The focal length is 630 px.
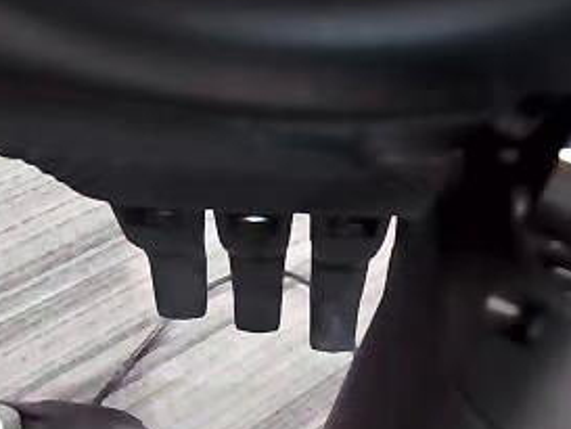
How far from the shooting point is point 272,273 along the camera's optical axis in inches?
6.14

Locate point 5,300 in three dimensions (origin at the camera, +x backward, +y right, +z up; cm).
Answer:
(-55.4, -24.2, -7.5)

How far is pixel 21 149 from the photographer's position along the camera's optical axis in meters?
0.069

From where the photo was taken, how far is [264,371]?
60.5 cm

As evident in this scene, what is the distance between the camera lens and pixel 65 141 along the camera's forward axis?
64 millimetres

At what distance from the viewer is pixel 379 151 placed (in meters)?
0.064

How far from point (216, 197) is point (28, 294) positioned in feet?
1.739

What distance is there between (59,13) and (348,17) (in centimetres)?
2.0

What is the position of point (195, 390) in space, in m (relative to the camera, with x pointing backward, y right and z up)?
(-0.579, -0.085, -0.165)

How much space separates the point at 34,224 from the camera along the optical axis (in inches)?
22.86

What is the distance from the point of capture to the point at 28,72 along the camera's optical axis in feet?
0.175

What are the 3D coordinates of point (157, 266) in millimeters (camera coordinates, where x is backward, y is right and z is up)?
(-149, -30, -12)

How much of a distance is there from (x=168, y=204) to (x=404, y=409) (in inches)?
1.79

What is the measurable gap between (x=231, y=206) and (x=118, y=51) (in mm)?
40

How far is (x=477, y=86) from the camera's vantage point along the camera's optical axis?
51mm

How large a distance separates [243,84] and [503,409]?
0.034 m

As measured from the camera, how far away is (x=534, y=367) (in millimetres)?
49
